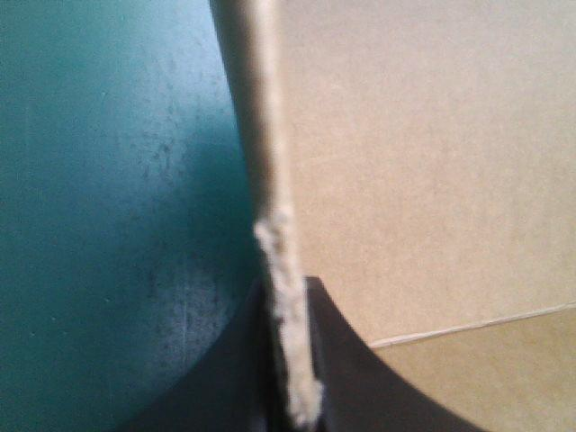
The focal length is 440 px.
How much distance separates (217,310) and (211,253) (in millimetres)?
35

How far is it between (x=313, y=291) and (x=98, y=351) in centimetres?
19.5

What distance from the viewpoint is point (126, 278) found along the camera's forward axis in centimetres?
25.9

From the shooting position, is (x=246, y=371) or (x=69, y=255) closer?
(x=246, y=371)

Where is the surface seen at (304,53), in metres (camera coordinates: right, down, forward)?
(0.013, -0.090, 0.285)

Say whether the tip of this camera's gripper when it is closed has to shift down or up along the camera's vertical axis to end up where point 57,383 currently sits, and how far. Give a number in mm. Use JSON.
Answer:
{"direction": "down", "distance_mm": 74}

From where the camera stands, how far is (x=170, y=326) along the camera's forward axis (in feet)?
0.867

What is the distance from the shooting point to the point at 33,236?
24.7 cm

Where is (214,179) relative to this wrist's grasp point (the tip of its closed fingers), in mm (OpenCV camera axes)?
(-44, -40, 151)

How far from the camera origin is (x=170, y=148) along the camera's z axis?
0.264 meters

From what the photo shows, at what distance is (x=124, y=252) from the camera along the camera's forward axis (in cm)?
25.8

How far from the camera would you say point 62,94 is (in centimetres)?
25.1

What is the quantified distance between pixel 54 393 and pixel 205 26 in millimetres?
228

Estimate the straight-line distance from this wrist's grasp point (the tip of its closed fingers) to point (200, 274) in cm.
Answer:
15.8

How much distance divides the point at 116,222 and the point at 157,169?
0.125 feet

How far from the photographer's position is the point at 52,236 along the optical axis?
0.818ft

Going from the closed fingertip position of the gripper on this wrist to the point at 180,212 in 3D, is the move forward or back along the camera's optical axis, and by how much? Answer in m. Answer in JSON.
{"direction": "forward", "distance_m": 0.145}

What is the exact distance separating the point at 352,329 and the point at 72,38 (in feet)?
0.788

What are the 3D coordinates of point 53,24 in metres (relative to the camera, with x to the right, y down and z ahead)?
(-0.128, -0.094, 0.250)

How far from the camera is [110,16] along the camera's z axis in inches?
10.12

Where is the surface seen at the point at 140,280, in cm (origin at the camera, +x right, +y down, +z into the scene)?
(-8.4, 5.1, 26.0)

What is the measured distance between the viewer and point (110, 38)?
257 mm

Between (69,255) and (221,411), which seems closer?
(221,411)

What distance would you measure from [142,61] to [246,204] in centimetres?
10.3
